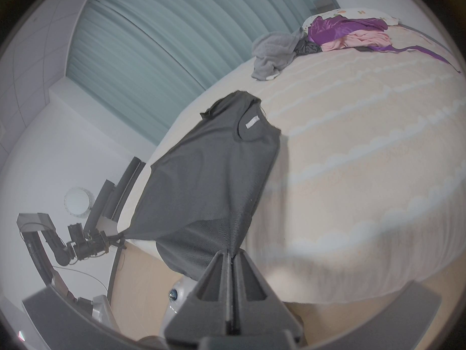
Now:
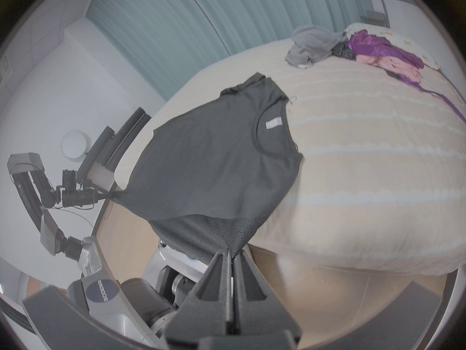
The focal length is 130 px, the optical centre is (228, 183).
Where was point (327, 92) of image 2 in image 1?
[303, 93]
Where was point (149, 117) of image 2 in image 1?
[144, 163]
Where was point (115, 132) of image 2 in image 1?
[116, 184]
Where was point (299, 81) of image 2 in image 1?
[270, 92]
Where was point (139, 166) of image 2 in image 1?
[134, 220]
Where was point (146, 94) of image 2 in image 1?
[138, 142]
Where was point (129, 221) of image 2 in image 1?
[143, 271]
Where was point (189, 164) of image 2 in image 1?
[173, 217]
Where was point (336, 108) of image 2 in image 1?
[319, 107]
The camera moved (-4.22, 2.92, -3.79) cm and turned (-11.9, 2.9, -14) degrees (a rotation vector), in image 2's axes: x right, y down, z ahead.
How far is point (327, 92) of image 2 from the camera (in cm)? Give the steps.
In image 1: (303, 93)
Lens distortion: too large to triangulate
Depth ≈ 21.0 cm
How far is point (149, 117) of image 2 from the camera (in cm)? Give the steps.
In image 1: (144, 163)
Lens distortion: too large to triangulate
Depth ≈ 200.8 cm
